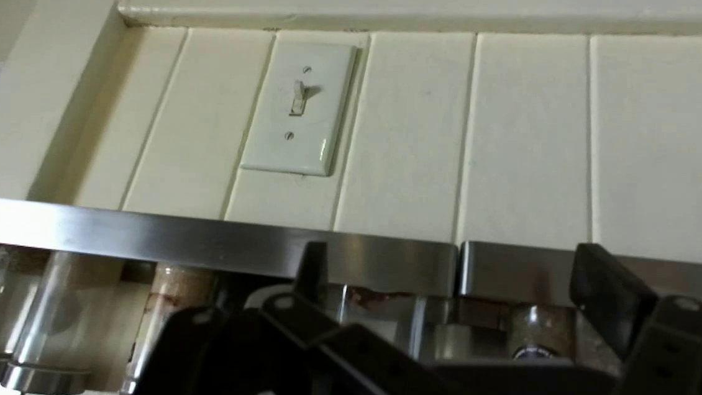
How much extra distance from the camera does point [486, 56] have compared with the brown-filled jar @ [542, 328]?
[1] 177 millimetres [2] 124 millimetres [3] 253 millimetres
[2] 124 millimetres
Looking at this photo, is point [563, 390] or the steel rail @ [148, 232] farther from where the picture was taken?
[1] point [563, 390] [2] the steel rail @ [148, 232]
[2] the steel rail @ [148, 232]
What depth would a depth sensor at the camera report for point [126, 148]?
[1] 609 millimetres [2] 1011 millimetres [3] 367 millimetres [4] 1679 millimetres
[3] 367 millimetres
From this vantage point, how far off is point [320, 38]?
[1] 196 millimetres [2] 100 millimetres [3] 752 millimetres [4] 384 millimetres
[4] 384 millimetres
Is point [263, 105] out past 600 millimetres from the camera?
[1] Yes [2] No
[2] No
